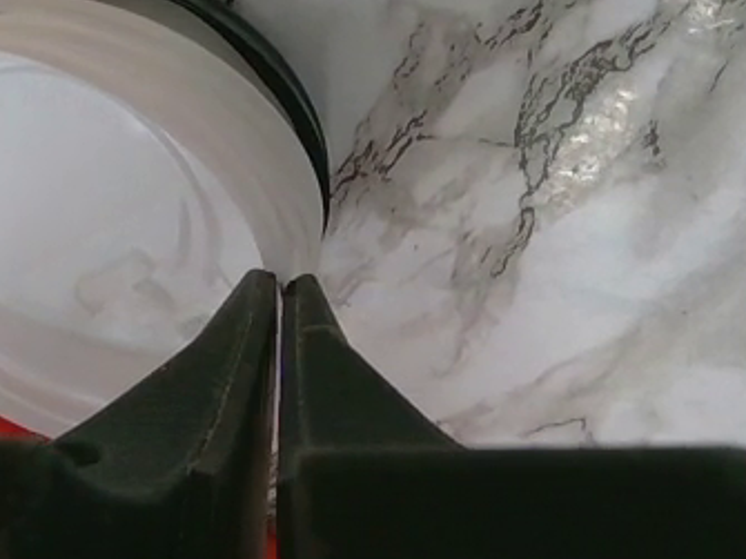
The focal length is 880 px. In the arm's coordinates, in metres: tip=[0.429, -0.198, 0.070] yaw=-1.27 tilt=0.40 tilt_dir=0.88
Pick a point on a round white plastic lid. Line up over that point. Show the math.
Round white plastic lid: pixel (67, 174)
Going straight down, the gripper lands at: (308, 219)
Offset right in the picture ≈ -0.046 m
Offset up in the picture ≈ 0.008 m
Picture right, in the arm's axes = (cos(yaw), sin(yaw)) = (cos(-1.27), sin(-1.27)) = (0.296, -0.955)
Picture up, in the arm's axes = (-sin(yaw), cos(yaw)) = (0.955, 0.296)
Move = offset right × picture right + offset up × picture up = -0.046 × (0.296, -0.955) + 0.008 × (0.955, 0.296) = (-0.006, 0.046) m
Goal = tip + move = (0.429, -0.198) + (-0.006, 0.046) = (0.423, -0.152) m
Distance to move = √((-0.006)² + 0.046²) = 0.046 m
Already lined up (within 0.02 m)? 0.046 ≥ 0.02, so no
